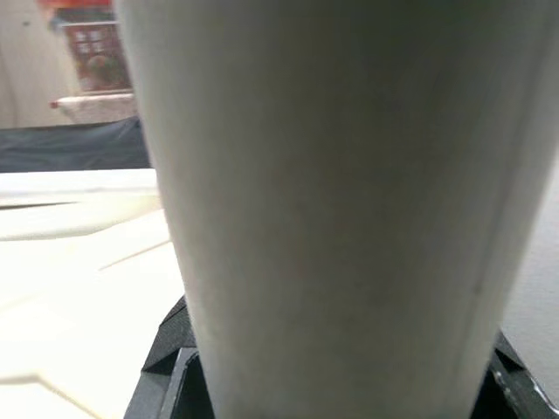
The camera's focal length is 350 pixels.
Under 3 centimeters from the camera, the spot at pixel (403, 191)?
no
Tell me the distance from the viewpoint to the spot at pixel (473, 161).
Close to 4.5 centimeters.
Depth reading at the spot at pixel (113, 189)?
It's about 31.9 centimeters away.
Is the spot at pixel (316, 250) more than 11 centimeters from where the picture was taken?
no
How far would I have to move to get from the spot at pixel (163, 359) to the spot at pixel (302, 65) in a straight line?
Estimated: 5.7 centimeters.
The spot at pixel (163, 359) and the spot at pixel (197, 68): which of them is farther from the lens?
Farther: the spot at pixel (163, 359)
